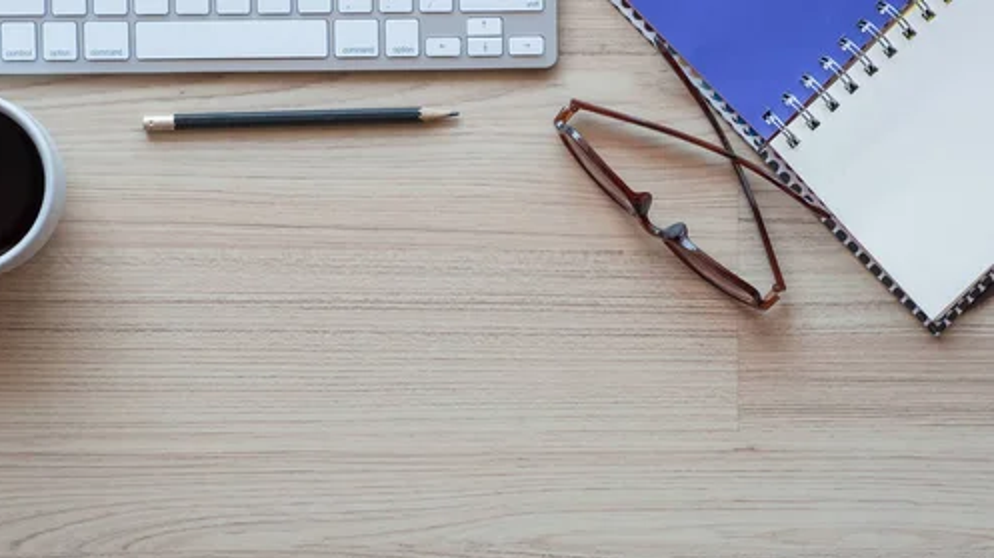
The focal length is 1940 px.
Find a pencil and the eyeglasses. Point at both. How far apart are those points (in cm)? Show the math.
Pencil: at (297, 117), depth ≈ 88.9 cm
Eyeglasses: at (679, 229), depth ≈ 88.9 cm
Offset in the image plane ≈ 18.2 cm
Depth offset = 88.9 − 88.9 = 0.0 cm
Straight-line distance = √(offset in the image plane² + depth offset²) = √(18.2² + 0.0²) = 18.2 cm
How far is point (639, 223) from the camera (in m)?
0.90
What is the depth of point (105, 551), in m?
0.90
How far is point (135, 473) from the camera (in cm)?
89.7
